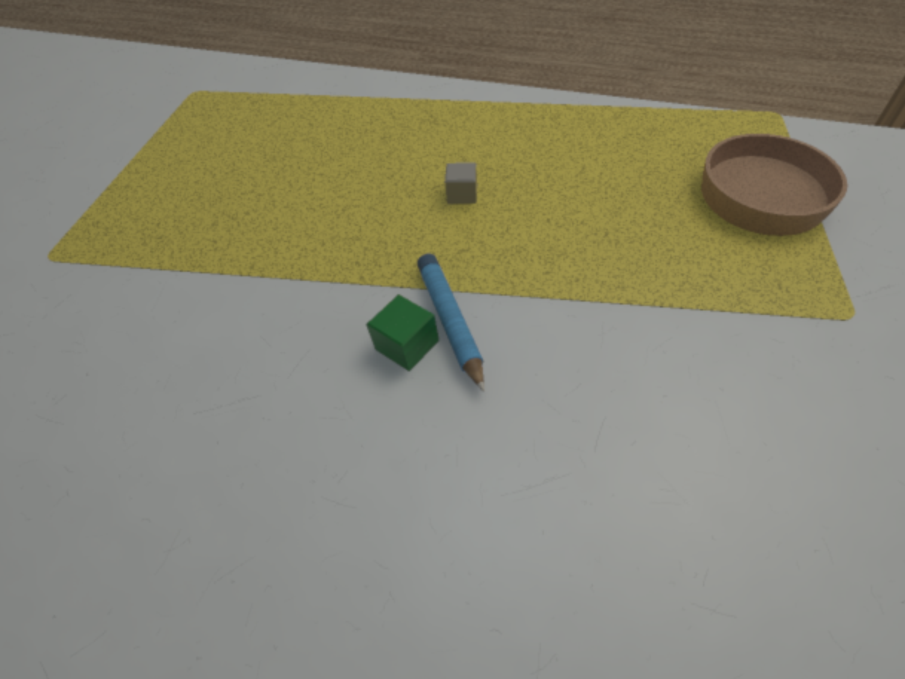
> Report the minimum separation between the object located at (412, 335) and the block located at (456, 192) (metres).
0.121
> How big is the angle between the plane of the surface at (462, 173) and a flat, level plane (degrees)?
2
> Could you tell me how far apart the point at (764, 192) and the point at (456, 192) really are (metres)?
0.243
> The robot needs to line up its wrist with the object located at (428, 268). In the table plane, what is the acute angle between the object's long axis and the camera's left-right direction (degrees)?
71
